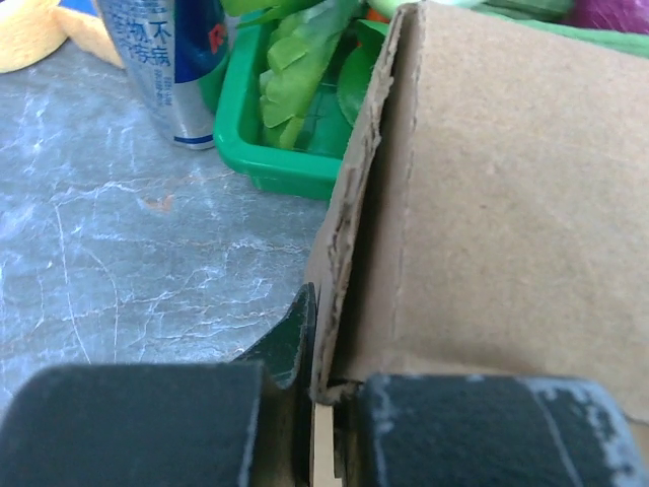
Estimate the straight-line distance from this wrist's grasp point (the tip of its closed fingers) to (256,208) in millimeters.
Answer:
110

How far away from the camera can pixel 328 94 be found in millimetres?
267

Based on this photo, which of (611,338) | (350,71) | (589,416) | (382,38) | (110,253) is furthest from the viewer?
(350,71)

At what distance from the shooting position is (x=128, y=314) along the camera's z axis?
0.215m

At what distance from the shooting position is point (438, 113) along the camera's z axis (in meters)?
0.081

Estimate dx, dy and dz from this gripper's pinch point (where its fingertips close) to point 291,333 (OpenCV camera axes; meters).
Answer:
(-0.007, 0.002, -0.051)

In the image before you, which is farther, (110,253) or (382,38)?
(110,253)

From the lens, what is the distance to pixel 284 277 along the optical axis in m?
0.233

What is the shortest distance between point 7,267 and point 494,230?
24.9 cm

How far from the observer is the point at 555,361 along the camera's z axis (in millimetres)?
63

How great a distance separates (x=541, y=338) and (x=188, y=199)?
21.5cm

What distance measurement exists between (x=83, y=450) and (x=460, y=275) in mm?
56

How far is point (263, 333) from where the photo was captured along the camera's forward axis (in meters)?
0.222

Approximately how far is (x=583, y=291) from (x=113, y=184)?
0.243 metres

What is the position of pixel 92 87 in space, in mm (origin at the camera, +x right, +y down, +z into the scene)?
(-151, -99, 249)

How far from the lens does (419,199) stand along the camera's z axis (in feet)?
0.237

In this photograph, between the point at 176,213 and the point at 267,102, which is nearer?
the point at 267,102

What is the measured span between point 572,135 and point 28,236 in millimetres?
259

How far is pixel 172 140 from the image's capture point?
0.234 m

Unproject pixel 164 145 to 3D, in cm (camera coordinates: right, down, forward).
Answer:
(-10.3, -6.1, 24.5)

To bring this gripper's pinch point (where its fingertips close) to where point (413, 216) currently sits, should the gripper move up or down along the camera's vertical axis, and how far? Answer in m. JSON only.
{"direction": "up", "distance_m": 0.024}

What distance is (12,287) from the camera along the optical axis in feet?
0.691

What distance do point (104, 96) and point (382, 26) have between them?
0.582ft

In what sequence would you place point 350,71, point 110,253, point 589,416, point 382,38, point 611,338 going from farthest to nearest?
point 350,71 → point 110,253 → point 382,38 → point 611,338 → point 589,416

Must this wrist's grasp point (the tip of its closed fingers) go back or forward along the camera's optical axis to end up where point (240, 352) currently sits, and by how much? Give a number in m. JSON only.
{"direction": "forward", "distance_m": 0.069}

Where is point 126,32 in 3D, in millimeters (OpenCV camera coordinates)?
(-82, -85, 158)

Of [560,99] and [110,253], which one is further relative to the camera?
[110,253]
